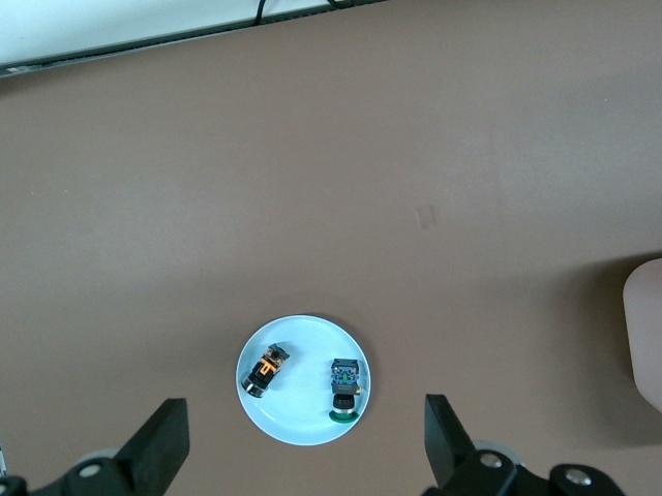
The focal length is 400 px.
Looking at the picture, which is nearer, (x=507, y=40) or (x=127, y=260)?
(x=507, y=40)

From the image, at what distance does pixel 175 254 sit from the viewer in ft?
1.839

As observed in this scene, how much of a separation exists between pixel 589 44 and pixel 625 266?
0.281 meters

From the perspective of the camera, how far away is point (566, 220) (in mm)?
511

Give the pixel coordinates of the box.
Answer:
(648, 331)

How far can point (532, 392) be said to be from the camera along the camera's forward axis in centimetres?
53.6

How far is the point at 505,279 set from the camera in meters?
0.525

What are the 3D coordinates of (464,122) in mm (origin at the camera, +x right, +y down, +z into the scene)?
(167, -167, 511)

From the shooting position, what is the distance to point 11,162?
56.9 centimetres

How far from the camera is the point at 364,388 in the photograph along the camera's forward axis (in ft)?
1.781

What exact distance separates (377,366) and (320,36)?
1.458 feet

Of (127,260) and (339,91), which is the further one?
(127,260)

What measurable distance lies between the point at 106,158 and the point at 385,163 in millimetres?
387

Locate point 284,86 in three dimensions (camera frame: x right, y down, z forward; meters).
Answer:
(-0.065, -0.219, 0.525)

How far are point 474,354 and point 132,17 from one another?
0.613m

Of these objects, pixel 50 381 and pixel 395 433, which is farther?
pixel 50 381

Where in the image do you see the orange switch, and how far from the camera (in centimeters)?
[265, 370], 52.1 centimeters

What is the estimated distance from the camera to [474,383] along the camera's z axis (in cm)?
54.2

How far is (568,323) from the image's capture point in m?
0.523
